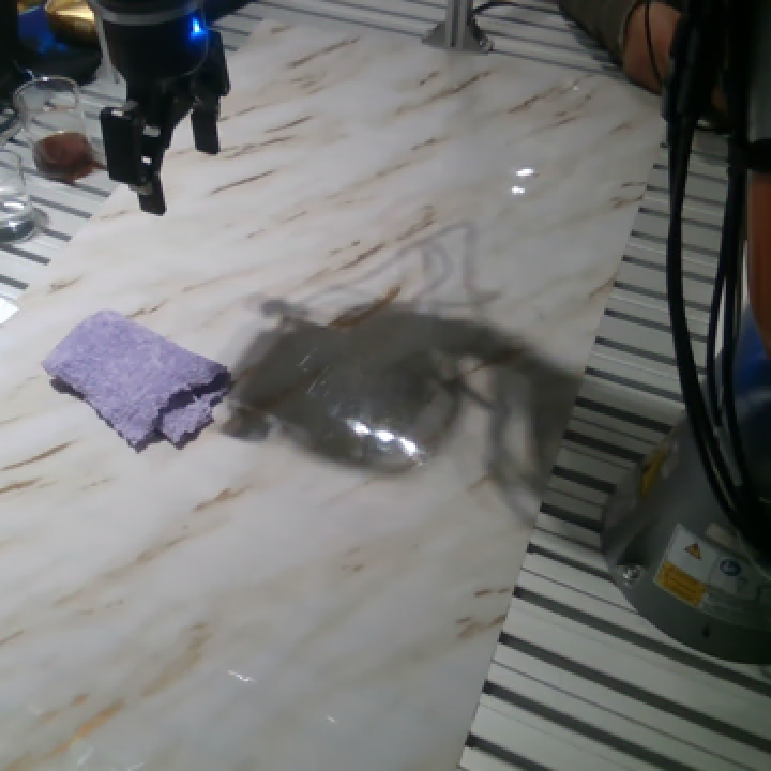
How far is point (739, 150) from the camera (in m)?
0.519
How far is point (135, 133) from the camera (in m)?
0.734
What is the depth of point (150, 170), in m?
0.770
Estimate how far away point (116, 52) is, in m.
0.723
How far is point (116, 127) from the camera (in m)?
0.730
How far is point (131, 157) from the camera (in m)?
0.742
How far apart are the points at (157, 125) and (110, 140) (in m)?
0.043
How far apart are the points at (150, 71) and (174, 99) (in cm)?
3.7
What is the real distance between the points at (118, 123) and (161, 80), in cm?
4.5
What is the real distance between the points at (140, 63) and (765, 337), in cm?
46.4
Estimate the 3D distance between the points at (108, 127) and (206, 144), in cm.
14.0
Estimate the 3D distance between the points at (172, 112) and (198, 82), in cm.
3.9
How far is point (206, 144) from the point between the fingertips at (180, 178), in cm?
4.3
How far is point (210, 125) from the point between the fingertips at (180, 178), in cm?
5.2
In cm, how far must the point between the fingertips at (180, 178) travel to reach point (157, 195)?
5.3
